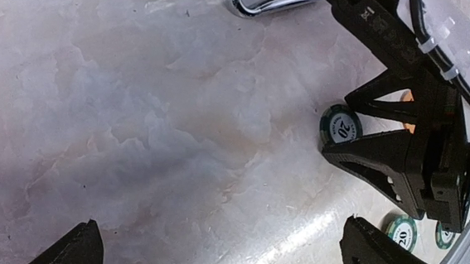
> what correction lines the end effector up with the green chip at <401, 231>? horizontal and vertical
Approximately 5.7 inches to the right and 3.6 inches down.
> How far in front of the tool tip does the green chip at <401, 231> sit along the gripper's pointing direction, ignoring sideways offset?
About 2.1 inches, forward only.
